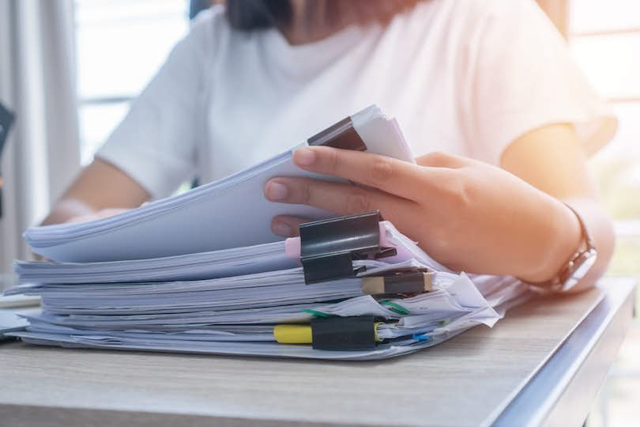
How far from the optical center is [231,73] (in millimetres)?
1059

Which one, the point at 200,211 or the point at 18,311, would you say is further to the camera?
the point at 18,311

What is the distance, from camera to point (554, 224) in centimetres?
46

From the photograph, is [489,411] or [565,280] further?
[565,280]

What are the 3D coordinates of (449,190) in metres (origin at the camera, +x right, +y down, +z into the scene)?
(0.08, -0.01, 0.38)

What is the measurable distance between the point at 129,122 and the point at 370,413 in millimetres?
901

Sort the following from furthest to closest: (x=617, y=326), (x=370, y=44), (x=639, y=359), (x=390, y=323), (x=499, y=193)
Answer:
(x=639, y=359) → (x=370, y=44) → (x=617, y=326) → (x=499, y=193) → (x=390, y=323)

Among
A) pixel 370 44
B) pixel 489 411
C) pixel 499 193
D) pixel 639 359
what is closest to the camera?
pixel 489 411

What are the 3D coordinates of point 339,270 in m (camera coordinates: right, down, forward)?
(0.01, 0.03, 0.33)

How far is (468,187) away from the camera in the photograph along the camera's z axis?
15.2 inches

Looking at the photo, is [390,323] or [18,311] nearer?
[390,323]

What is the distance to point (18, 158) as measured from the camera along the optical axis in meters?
2.62

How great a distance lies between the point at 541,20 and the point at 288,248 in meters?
0.65

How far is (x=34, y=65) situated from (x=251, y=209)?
2.65 meters

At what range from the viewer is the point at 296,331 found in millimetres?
354

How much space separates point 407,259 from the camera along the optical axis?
34cm

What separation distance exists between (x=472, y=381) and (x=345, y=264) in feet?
0.29

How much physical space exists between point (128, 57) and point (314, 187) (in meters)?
2.70

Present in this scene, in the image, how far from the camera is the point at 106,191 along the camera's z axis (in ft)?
3.15

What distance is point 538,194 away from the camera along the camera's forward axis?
45 cm

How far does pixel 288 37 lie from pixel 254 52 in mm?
62

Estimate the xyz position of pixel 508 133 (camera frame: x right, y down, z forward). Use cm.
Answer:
(22, -9, 74)

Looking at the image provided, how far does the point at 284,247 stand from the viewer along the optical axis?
346 millimetres
